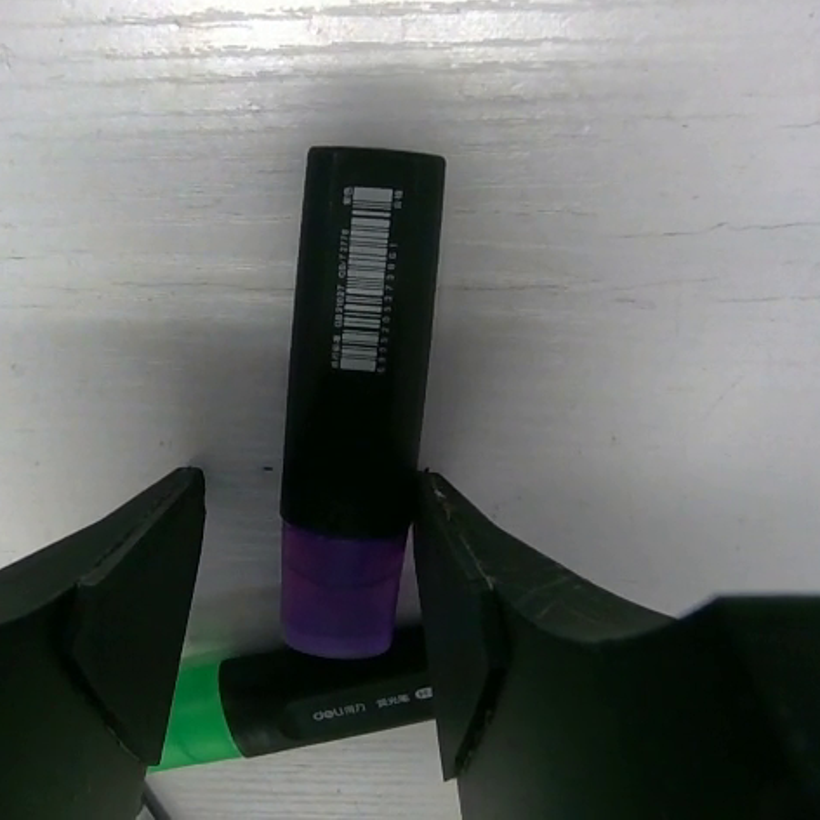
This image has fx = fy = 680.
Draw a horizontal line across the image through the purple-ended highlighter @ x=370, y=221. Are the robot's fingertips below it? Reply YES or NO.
YES
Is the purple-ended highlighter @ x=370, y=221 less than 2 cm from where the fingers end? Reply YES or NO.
NO
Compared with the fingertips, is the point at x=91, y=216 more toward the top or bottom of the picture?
top
